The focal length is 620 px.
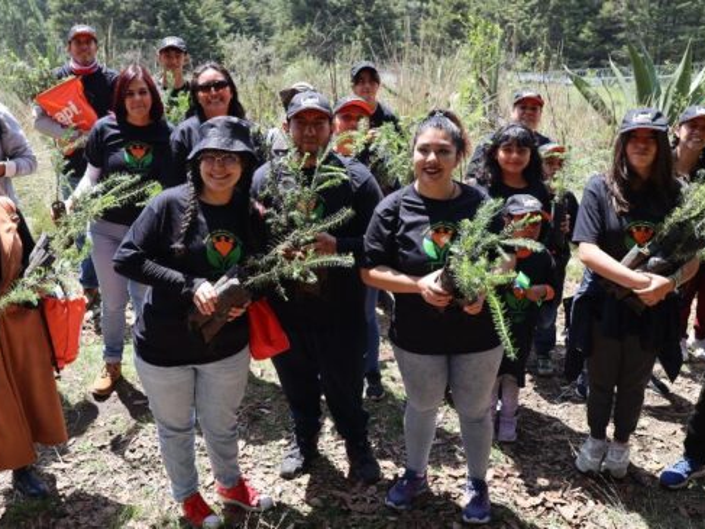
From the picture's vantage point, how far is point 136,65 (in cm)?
385

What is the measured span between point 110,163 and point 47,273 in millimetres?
1279

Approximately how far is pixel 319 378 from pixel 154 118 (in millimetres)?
1998

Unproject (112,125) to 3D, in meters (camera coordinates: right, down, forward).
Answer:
(-1.55, -0.90, 3.94)

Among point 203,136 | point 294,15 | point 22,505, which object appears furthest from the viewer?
point 294,15

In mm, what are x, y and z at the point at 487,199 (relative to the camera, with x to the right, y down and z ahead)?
(620, -302, 2904)

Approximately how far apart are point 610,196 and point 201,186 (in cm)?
204

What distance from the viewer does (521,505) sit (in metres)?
3.49

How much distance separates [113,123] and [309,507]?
2653mm

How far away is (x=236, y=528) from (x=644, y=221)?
8.54ft

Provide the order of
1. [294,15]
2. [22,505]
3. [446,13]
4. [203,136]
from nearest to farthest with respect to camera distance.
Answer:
[203,136]
[22,505]
[446,13]
[294,15]

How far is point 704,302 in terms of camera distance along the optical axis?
503 centimetres

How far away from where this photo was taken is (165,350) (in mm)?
2799

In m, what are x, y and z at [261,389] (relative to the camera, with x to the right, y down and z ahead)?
(-0.69, 0.94, 4.64)

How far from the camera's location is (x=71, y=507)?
133 inches

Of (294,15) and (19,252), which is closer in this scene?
(19,252)

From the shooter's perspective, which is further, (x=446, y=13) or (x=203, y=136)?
(x=446, y=13)

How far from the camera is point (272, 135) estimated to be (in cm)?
354

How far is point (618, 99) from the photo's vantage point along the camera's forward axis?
29.9 feet

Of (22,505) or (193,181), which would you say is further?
(22,505)

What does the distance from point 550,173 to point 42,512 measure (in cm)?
383

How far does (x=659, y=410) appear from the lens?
4510 mm

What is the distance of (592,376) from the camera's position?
356cm
